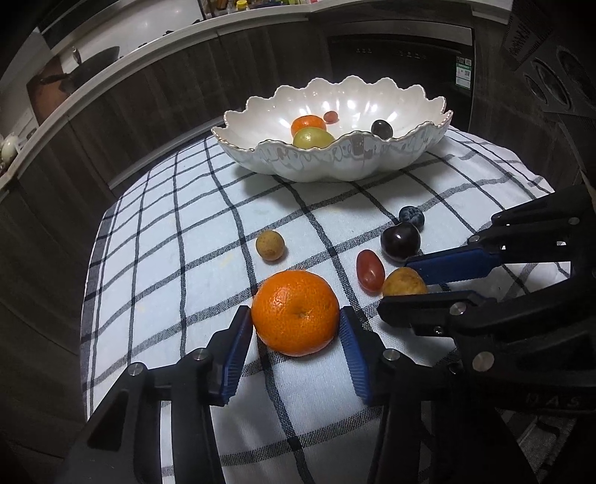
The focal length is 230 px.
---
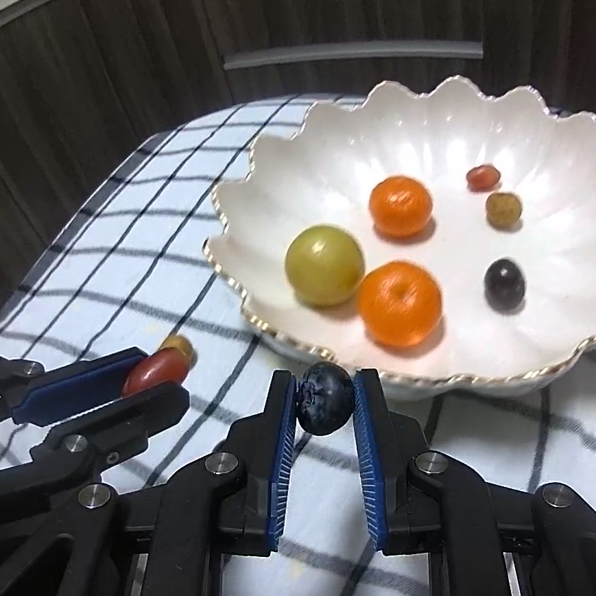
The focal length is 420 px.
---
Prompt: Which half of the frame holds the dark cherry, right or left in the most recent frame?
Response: right

